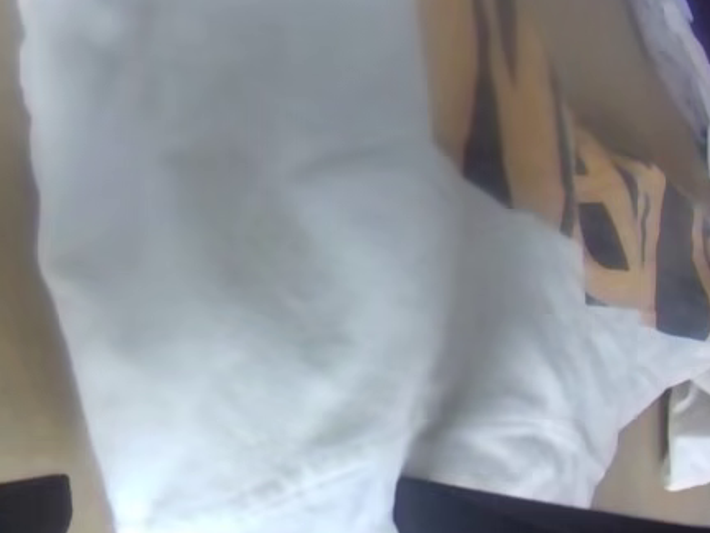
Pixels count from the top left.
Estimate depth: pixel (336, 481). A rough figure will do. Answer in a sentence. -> It's about 101 mm away.
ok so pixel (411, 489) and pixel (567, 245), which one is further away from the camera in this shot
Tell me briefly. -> Farther: pixel (567, 245)
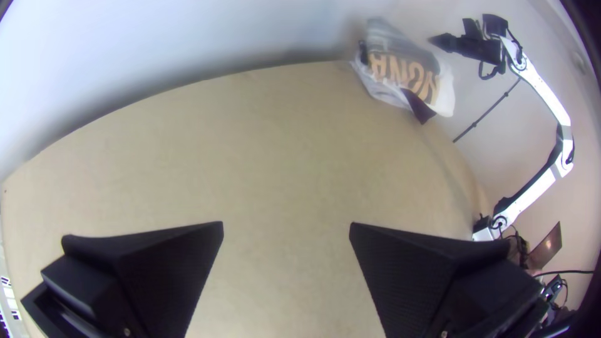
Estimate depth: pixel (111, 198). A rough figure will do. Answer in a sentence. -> It's about 222 mm away.
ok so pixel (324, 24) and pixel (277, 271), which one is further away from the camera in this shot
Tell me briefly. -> Farther: pixel (324, 24)
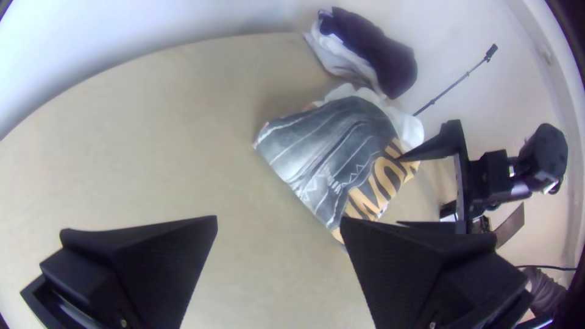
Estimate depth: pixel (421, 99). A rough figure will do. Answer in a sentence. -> It's about 1006 mm away.
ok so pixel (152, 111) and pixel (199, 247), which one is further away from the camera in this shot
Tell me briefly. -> Farther: pixel (152, 111)
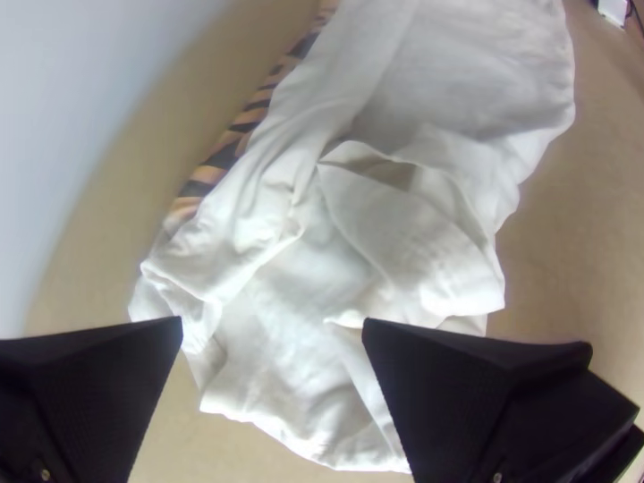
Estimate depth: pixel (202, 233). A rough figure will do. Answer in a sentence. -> It's about 220 mm away.
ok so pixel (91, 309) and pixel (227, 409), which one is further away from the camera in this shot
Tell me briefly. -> Farther: pixel (91, 309)
